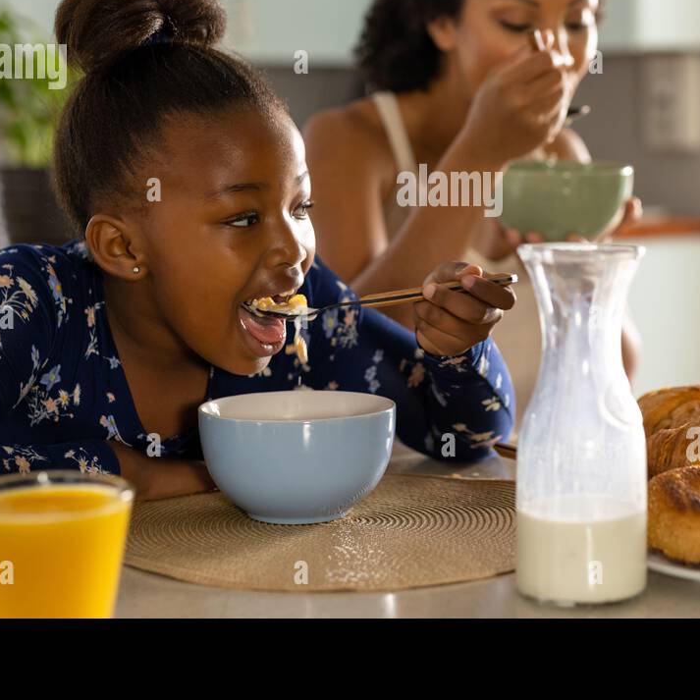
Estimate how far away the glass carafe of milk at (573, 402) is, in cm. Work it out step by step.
Opposite edges: (582, 242), (580, 604)
Physical size ≈ 21.6 cm
Size in pixels = √((582 − 580)² + (604 − 242)²) = 362 px
Focal length ≈ 1420 px
Depth = focal length × physical size / size in pixels = 1420 × 21.6 / 362 = 84.7 cm
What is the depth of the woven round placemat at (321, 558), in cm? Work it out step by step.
Opposite edges: (125, 553), (513, 521)
Physical size ≈ 27.7 cm
Size in pixels = √((513 − 125)² + (553 − 521)²) = 389 px
Depth = focal length × physical size / size in pixels = 1420 × 27.7 / 389 = 101.1 cm
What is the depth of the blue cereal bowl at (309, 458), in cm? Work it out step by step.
Opposite edges: (202, 450), (392, 450)
Physical size ≈ 14.1 cm
Size in pixels = 392 − 202 = 190 px
Depth = focal length × physical size / size in pixels = 1420 × 14.1 / 190 = 105.4 cm
